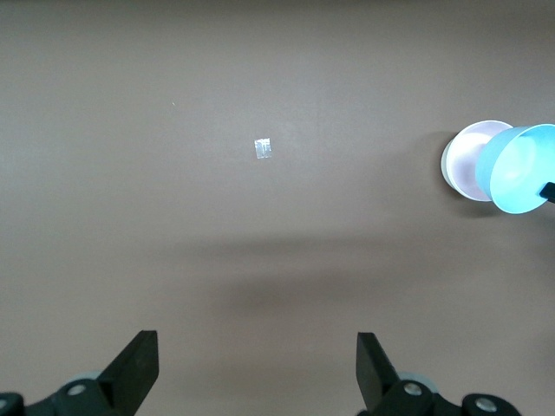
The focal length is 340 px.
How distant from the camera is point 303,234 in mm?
553

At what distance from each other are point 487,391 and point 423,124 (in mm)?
467

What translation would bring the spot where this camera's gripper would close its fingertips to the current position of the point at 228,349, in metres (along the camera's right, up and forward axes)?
(-0.078, -0.173, 0.408)

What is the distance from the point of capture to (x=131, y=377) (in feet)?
0.404

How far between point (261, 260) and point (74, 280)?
321mm

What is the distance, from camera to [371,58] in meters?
0.528

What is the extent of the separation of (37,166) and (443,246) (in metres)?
0.683

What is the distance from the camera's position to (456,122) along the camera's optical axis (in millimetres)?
535

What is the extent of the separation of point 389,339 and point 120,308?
18.08 inches

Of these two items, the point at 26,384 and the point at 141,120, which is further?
the point at 26,384

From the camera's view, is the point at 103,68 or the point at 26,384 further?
the point at 26,384

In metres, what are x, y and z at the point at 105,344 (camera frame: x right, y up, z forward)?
(-0.302, -0.229, 0.575)

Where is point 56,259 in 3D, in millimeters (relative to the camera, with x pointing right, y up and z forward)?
(-378, -81, 564)

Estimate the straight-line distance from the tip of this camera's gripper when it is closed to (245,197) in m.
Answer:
0.397

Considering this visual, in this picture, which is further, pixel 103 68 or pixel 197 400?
pixel 197 400

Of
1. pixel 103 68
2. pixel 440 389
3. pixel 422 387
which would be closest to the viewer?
pixel 422 387

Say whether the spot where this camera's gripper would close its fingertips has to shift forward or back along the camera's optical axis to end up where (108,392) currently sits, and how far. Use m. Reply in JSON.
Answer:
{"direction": "back", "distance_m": 0.053}

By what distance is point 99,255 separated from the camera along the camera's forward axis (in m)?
0.562

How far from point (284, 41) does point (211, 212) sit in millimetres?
297

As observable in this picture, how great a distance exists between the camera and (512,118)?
533 mm

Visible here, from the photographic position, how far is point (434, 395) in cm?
10.2

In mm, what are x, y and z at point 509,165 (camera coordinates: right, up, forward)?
(347, 71, 504)

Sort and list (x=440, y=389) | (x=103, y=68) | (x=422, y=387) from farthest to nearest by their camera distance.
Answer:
(x=440, y=389) > (x=103, y=68) > (x=422, y=387)

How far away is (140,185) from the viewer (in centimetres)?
55.1

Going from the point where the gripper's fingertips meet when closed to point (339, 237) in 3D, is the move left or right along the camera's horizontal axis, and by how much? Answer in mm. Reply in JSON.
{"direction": "right", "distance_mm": 108}

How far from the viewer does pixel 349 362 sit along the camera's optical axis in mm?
570

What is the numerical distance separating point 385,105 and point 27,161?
1.944 ft
